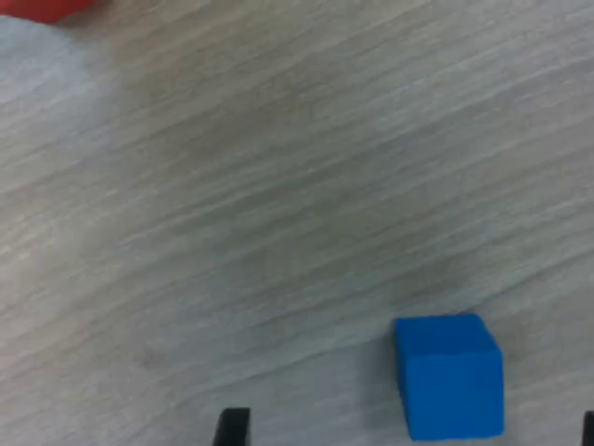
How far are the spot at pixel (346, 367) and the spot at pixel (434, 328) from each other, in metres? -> approx. 0.032 metres
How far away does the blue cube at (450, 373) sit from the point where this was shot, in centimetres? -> approx. 15.0 centimetres
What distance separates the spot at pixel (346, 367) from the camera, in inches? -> approx. 7.1 inches
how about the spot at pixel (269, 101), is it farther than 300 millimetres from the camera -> no
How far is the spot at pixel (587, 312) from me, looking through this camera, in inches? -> approx. 6.7 inches
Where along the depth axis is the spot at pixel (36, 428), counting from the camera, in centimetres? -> approx. 19.2 centimetres
